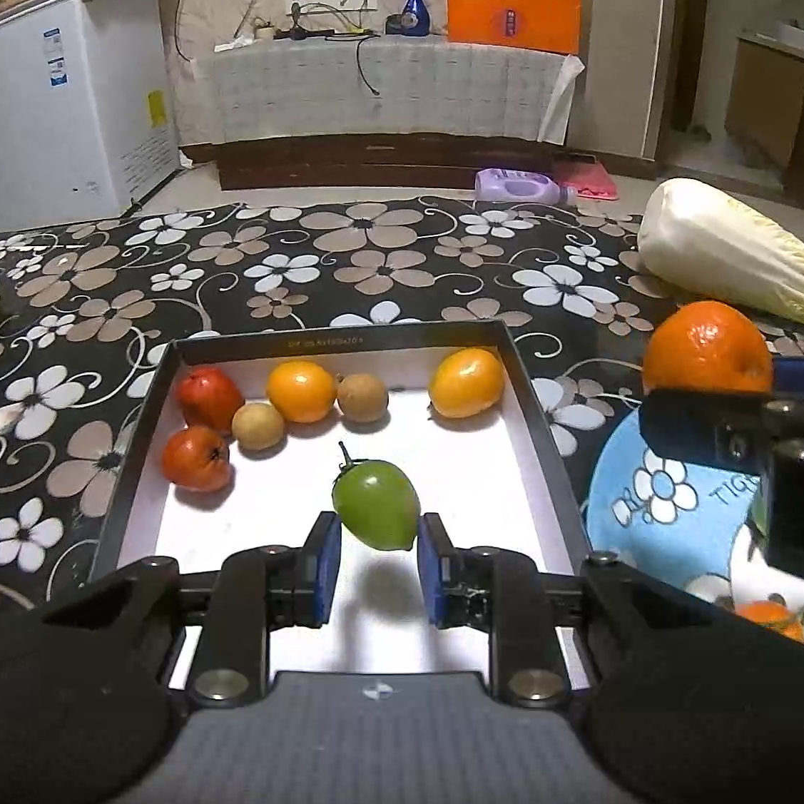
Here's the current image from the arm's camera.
From the green tomato-like fruit at pixel column 376, row 504, in which camera directions and by how much does the black-rimmed tray at pixel column 546, row 439 lie? Left/right, up/down, forward/back please. Use millimetres. A rough figure will do. Count right and down and forward as positive.
Answer: 69, -14, 57
Tell me whether the napa cabbage is left or right of the green tomato-like fruit at pixel column 376, row 504 in the image.
Answer: right
The black-rimmed tray at pixel column 546, row 439 doesn't move. Which way, right or left, does the flowered cloth at pixel column 95, row 311 need to travel in the image to reach it?
Answer: right
To end up at the flowered cloth at pixel column 95, row 311, does the black-rimmed tray at pixel column 546, row 439 have to move farther from the camera or closer to it?
Answer: farther
Is the black-rimmed tray at pixel column 546, row 439 farther from the camera or closer to it than the napa cabbage?
Answer: closer
As seen in the frame, should the green tomato-like fruit at pixel column 376, row 504 be carried up or down to reach the napa cabbage?
Answer: up
Is the green tomato-like fruit at pixel column 376, row 504 less broad than 10 millimetres? (yes/no)
Answer: no
